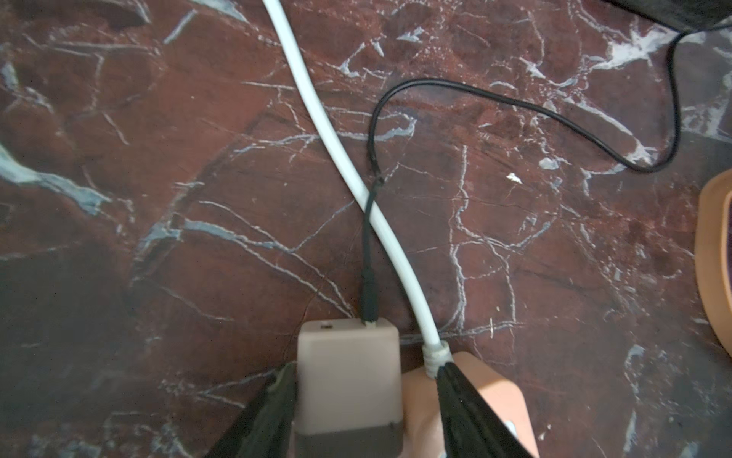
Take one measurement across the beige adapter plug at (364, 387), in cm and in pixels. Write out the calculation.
True size ≈ 3.9 cm
Endpoints: (298, 387), (401, 387)
Apparent size = 401 - 298 = 103 px
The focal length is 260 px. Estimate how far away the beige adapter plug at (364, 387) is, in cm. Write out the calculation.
Distance from the camera = focal length × true size / apparent size = 260 × 3.9 / 103 = 9.8 cm
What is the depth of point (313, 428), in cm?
9.3
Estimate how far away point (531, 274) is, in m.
0.14
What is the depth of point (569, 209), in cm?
15.3
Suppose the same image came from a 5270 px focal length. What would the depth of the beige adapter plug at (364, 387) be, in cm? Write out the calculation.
Distance from the camera = focal length × true size / apparent size = 5270 × 3.9 / 103 = 199.5 cm
